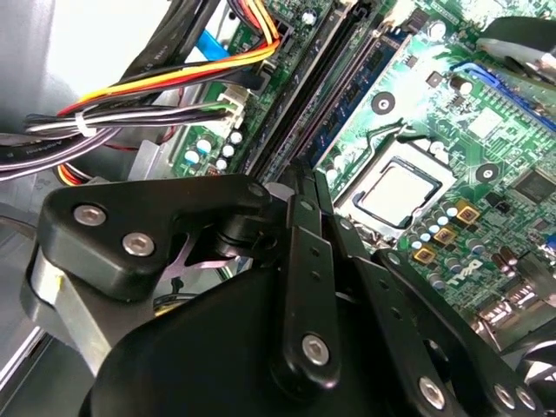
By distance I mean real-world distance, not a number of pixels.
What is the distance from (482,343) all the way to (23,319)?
203mm

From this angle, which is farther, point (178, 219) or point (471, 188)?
point (471, 188)

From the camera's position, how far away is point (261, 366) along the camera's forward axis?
0.215 feet

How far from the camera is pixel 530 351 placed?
190 mm

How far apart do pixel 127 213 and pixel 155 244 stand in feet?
0.04

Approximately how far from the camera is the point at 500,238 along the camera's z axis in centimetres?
21.6

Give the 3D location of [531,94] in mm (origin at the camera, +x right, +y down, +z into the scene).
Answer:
(99, -43, 132)

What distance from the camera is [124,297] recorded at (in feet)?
0.24

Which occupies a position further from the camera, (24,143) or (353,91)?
(353,91)

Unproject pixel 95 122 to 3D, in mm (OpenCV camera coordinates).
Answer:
(-68, -31, 128)

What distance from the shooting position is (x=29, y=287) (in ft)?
0.27

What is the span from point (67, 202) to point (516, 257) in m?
0.25

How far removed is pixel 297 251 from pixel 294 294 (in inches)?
0.69

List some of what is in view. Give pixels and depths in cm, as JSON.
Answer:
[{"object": "silver processor", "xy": [394, 187], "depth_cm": 19.4}, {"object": "green motherboard", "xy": [487, 130], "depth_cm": 17.9}]

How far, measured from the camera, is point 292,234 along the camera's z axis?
0.10 m

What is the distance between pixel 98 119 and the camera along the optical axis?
0.13 meters

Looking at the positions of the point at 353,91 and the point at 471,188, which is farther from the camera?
the point at 471,188

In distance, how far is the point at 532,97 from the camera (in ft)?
0.45
